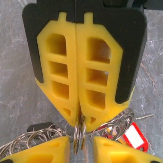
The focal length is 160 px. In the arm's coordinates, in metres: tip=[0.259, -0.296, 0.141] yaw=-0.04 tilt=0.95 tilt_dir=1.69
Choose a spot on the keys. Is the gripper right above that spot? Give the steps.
Keys: at (134, 136)
Spot straight below the gripper: (103, 155)
Offset right in the image ≈ 0.042 m
Offset up in the image ≈ 0.021 m
Image right, in the arm's axes = (cos(yaw), sin(yaw)) = (cos(-0.04), sin(-0.04)) = (0.999, -0.040)
Image up, in the arm's axes = (-sin(yaw), cos(yaw)) = (0.040, 0.999)
Move = offset right · image right + offset up · image up = 0.042 · (0.999, -0.040) + 0.021 · (0.040, 0.999) = (0.043, 0.019) m
New position = tip + move = (0.259, -0.296) + (0.043, 0.019) = (0.302, -0.277) m
Distance to move = √(0.043² + 0.019²) = 0.047 m
Lined up (within 0.02 m)? 0.047 ≥ 0.02, so no
